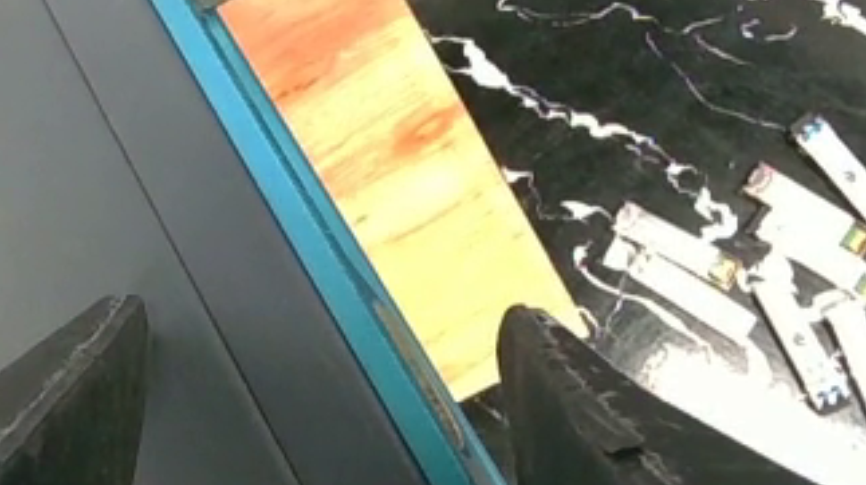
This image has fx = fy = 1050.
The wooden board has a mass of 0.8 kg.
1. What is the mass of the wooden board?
The wooden board has a mass of 0.8 kg.
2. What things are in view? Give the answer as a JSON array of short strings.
["dark gripper fingers", "grey panel with a blue edge", "wooden board", "black marbled surface with white veins", "several small whitish strips"]
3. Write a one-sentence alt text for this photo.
Two dark gripper fingers hover over a blue-edged grey panel and a wooden board on a black marbled surface.
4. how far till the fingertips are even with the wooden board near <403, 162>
approximately 242mm
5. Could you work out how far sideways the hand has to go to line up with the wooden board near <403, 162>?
30mm right
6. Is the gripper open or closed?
It is open.
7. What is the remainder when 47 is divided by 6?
The remainder is 5, because 6 times 7 is 42 and 47 minus 42 is 5.
